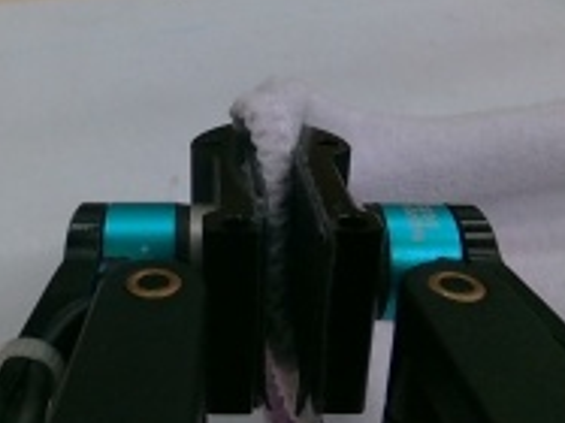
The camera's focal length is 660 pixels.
Input: distance camera the spot at (336,300)
I need it in centimeters.
Output: 8.4 centimeters.
Input: What depth would a depth sensor at the camera report for the spot at (49,1) in centimeters?
Output: 23.0 centimeters.
Input: What distance is the spot at (255,379) from the camera at in centimeters?
Output: 8.6 centimeters.
